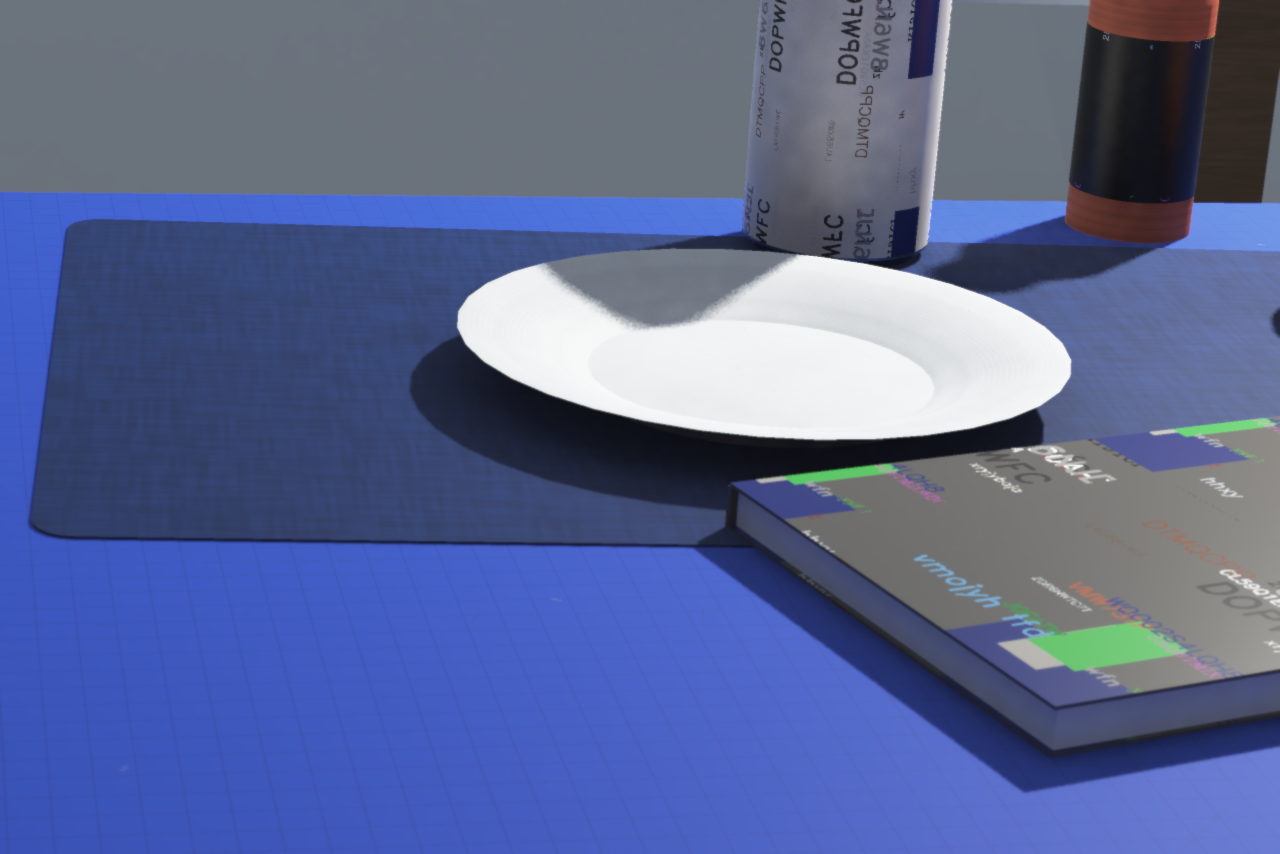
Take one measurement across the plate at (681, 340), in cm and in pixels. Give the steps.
Physical span ≈ 18.4 cm
Edge pixels: (458, 318), (1067, 379)
Span in the image = √((1067 − 458)² + (379 − 318)²) = 612 px
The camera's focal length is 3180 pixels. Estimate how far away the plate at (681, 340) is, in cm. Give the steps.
Distance from the camera = focal length × physical span / span in the image = 3180 × 18.4 / 612 = 95.6 cm
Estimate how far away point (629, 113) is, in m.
4.779
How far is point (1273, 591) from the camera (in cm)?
80.3
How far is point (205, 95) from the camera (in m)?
4.709
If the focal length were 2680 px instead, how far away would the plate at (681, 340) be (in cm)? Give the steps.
Distance from the camera = focal length × physical span / span in the image = 2680 × 18.4 / 612 = 80.6 cm
